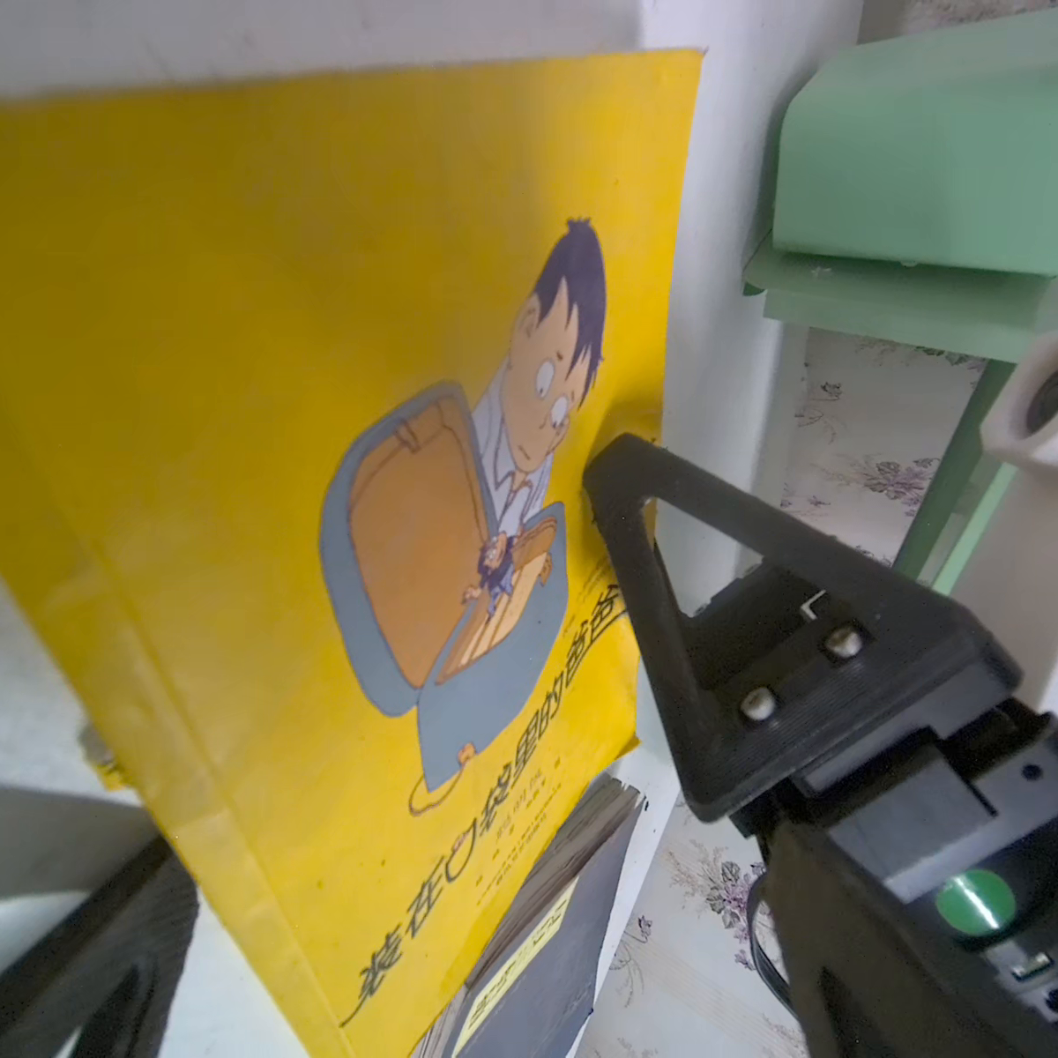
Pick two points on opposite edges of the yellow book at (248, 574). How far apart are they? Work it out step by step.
Actual size ~ 14.9 cm
Opposite edges: (215, 85), (277, 1002)
Size in pixels = sqrt((277 - 215)**2 + (1002 - 85)**2) = 919 px
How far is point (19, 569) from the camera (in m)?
0.062
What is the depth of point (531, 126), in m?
0.101
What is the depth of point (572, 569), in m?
0.176
